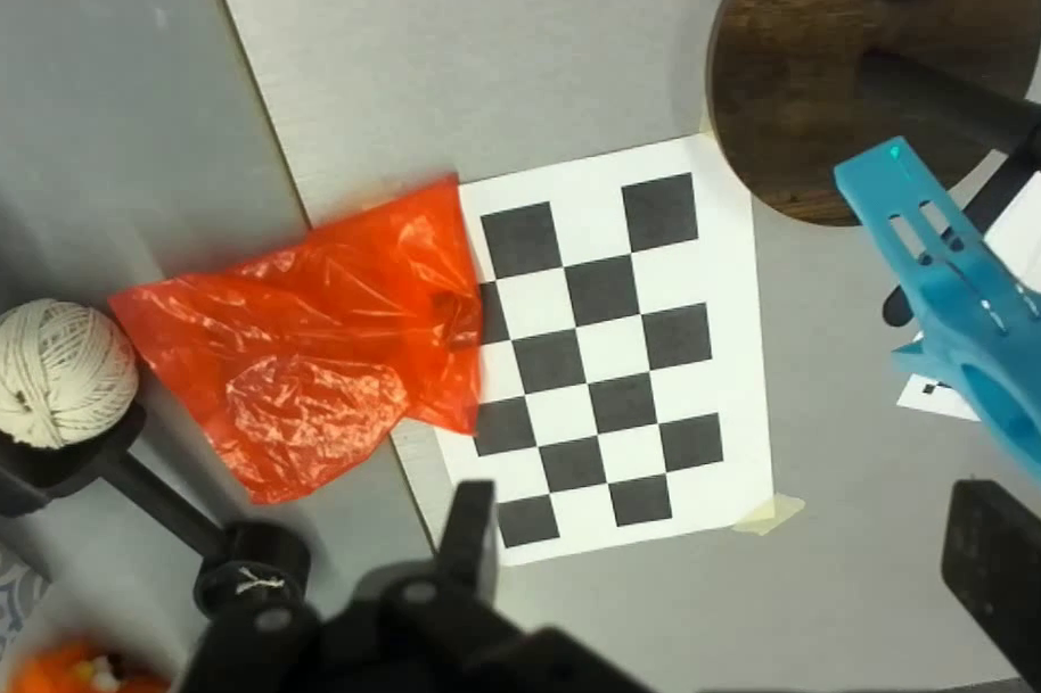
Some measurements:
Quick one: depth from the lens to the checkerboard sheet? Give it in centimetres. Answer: 52.2 centimeters
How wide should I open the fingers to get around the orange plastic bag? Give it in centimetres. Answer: 18.3 centimeters
